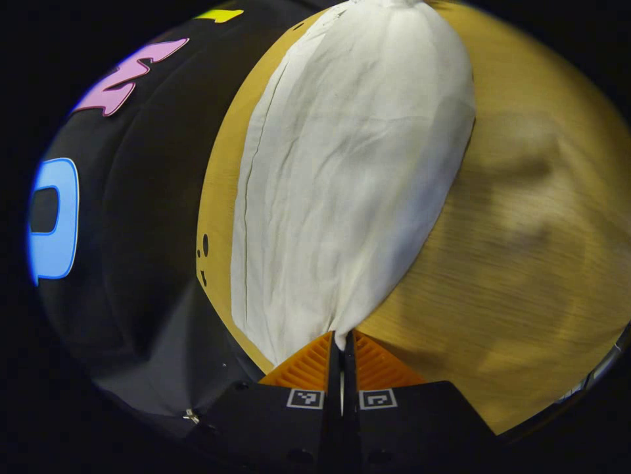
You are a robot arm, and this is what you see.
How far off is point [455, 282] from whoever took this picture? Roughly is fine. Reply in plain English.
Approximately 0.08 meters.
How far off is point [311, 124] from whoever took this picture? Roughly is fine. Reply in plain English.
Approximately 0.15 meters.
How far off is point [518, 226] from whoever took this picture? Roughly is fine. Reply in plain English.
Approximately 0.06 meters.
How far off is point [409, 340] from whoever took this picture? Roughly is fine. Reply in plain English.
Approximately 0.09 meters.
How far off is point [495, 239] from whoever took this picture? Roughly is fine. Reply in plain English.
Approximately 0.06 meters.
How far off is point [413, 311] from whoever took this picture? Roughly is fine. Reply in plain English.
Approximately 0.09 meters.
What's the depth to point [444, 116]? Roughly is fine. Reply in plain English.
About 0.07 meters.
